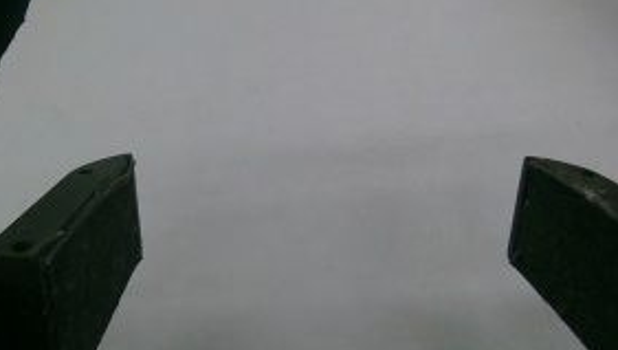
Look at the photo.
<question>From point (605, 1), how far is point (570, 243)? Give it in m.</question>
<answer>0.159 m</answer>
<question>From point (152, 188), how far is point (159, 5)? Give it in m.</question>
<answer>0.106 m</answer>
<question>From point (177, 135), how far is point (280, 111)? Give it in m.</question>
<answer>0.038 m</answer>
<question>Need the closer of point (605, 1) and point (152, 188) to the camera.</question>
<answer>Point (152, 188)</answer>
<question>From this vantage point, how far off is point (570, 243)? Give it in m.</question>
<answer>0.087 m</answer>
